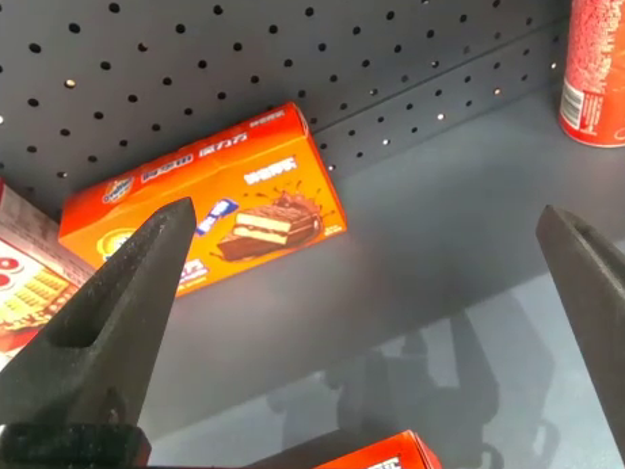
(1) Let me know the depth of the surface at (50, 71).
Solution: 249 millimetres
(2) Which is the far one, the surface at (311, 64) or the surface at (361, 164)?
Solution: the surface at (361, 164)
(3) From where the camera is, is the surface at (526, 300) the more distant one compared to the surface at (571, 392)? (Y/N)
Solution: Y
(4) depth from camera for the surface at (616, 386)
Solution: 85 millimetres
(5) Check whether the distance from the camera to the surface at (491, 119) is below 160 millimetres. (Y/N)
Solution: N
